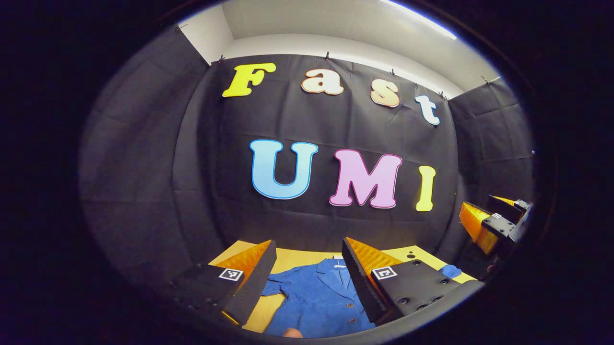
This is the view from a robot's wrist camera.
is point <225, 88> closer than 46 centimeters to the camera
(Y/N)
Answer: N
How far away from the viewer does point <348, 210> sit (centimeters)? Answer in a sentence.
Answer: The estimated depth of point <348, 210> from the camera is 77.5 centimeters.
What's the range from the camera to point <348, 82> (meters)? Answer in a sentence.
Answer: The depth of point <348, 82> is 0.801 meters.
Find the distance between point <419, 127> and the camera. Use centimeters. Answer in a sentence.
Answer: From where the picture was taken, point <419, 127> is about 77.5 centimeters away.
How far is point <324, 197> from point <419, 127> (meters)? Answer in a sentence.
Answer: Going straight from point <324, 197> to point <419, 127> covers 0.826 meters.
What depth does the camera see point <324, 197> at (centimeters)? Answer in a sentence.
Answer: The distance from the camera to point <324, 197> is 77.6 centimeters.
